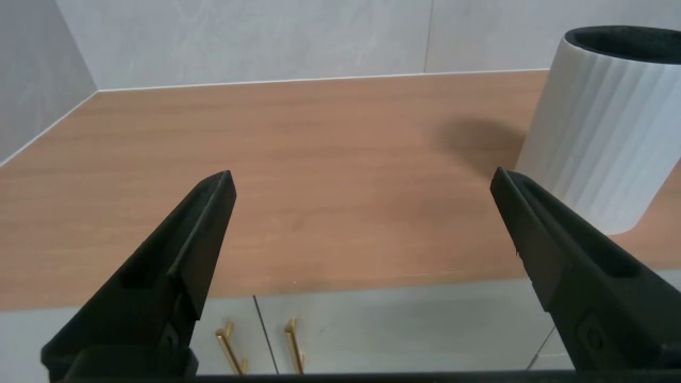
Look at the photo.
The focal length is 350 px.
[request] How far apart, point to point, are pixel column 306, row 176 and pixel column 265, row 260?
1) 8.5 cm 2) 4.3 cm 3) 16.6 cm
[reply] 3) 16.6 cm
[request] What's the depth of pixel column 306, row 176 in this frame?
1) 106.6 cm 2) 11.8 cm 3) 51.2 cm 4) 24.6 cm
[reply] 3) 51.2 cm
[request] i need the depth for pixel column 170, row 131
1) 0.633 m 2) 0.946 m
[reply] 1) 0.633 m
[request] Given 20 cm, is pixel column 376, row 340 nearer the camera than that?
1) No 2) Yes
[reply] 1) No
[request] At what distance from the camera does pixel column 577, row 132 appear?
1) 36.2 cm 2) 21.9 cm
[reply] 1) 36.2 cm
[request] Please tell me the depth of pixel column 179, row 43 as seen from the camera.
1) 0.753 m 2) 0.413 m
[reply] 1) 0.753 m
